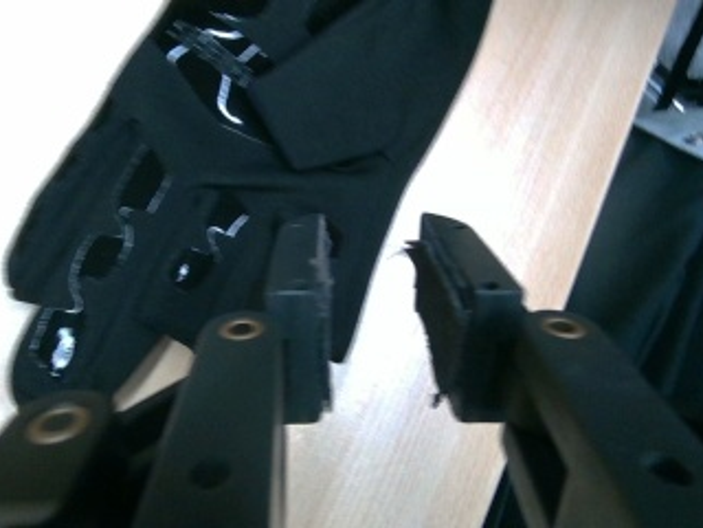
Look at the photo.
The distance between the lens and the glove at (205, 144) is 14.2 centimetres.
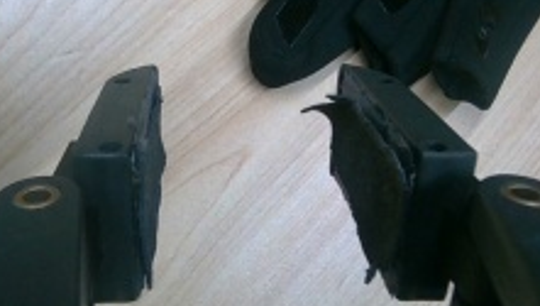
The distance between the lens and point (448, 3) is 20.1 centimetres.
